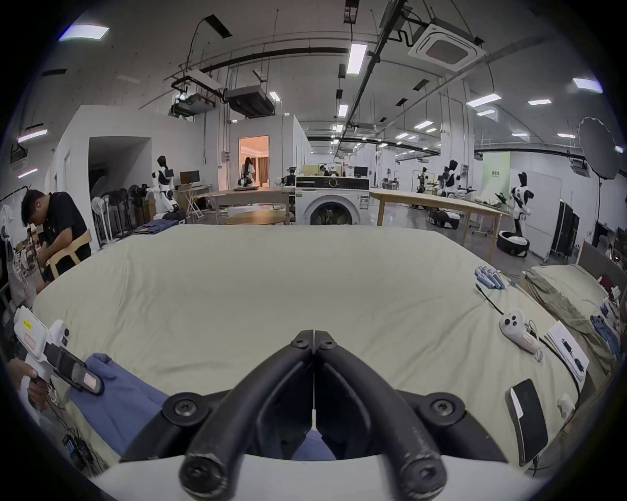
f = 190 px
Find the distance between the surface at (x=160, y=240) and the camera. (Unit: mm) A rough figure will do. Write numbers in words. Seven hundred forty-six millimetres.
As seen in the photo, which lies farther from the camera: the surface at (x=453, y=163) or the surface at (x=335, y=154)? The surface at (x=335, y=154).
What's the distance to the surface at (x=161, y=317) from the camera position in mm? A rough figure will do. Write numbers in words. Two hundred ninety-five millimetres.
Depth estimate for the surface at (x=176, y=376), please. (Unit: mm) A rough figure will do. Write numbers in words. One hundred eighty-six millimetres.
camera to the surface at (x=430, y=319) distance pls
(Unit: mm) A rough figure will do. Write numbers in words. Three hundred twenty millimetres.
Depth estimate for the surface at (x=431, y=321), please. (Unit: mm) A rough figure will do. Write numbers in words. Three hundred sixteen millimetres.
